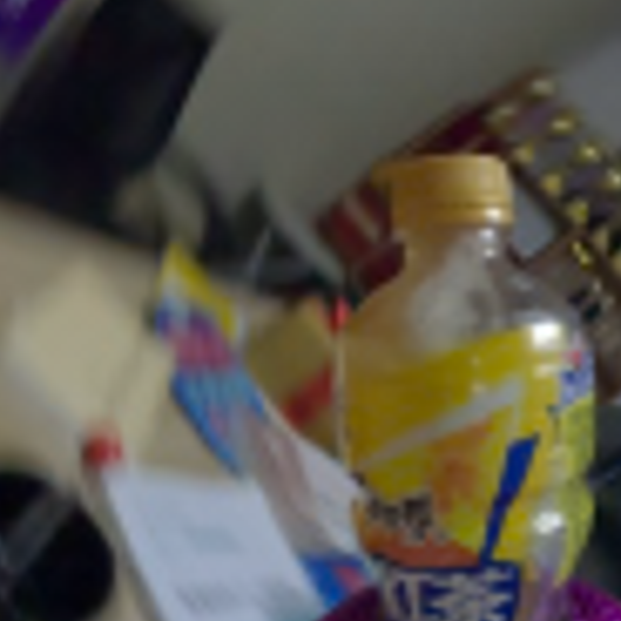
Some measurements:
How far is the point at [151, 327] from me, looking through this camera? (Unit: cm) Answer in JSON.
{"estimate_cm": 61.2}

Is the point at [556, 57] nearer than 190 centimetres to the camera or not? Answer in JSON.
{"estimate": false}

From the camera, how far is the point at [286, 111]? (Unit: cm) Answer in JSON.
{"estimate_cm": 245.7}

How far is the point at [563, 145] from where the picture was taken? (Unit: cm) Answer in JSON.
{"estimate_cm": 310.6}

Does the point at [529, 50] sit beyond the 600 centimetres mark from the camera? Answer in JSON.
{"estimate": false}

